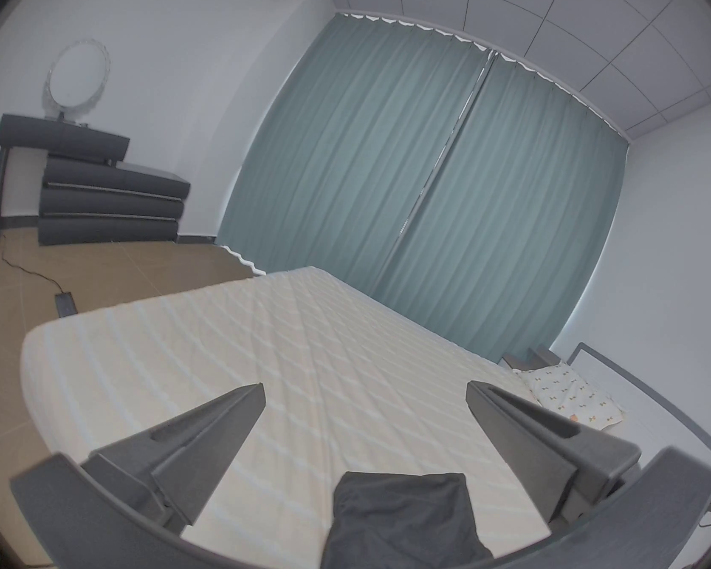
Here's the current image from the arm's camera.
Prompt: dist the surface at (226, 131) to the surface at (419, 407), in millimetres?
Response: about 2308 mm

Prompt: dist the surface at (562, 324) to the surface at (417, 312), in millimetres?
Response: about 1347 mm

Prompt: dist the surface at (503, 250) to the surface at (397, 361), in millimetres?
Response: about 1309 mm

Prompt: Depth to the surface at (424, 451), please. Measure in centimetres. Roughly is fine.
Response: about 44 cm

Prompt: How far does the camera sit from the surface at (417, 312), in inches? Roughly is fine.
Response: about 68 in

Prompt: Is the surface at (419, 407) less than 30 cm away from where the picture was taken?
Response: no

